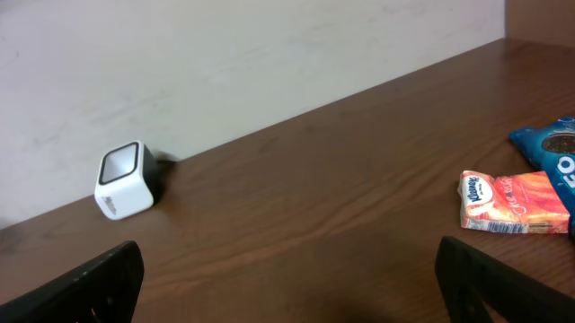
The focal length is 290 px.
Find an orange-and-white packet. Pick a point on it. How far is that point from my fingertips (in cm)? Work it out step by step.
Where the fingertips would meet: at (284, 267), depth ≈ 9.5 cm
Orange-and-white packet: at (512, 203), depth ≈ 24.9 cm
Ahead = object depth - fingertip depth = 24.9 - 9.5 = 15.4 cm
Right of the fingertips ≈ 19.7 cm
Down from the fingertips ≈ 0.2 cm
Straight-line distance = √(ahead² + right² + down²) = √(15.4² + 19.7² + 0.2²) = 25.0 cm
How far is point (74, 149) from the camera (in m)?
0.58
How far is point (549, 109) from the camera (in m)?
0.38
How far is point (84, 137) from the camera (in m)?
0.57
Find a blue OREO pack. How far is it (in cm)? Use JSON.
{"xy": [545, 144], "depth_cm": 29.5}
